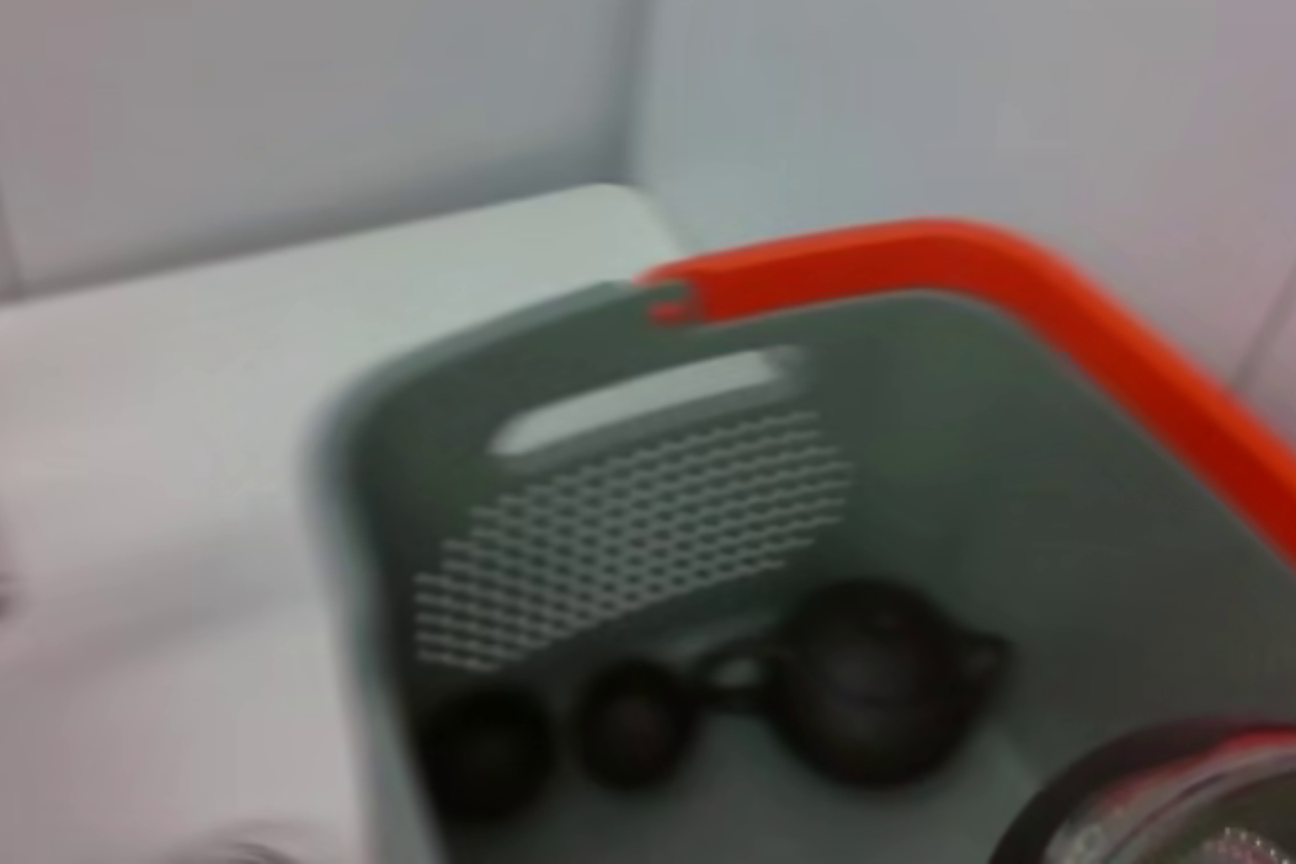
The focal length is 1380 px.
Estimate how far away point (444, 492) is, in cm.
42.8
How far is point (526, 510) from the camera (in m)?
0.454
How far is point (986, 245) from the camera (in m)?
0.454
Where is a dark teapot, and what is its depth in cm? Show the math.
Location: (872, 686)
Opposite edges: (775, 632), (966, 735)
Span in the image = √((966 - 775)² + (735 - 632)²) = 217 px
True span ≈ 7.8 cm
Depth = focal length · true span / span in the image = 1380 · 7.8 / 217 = 49.6 cm
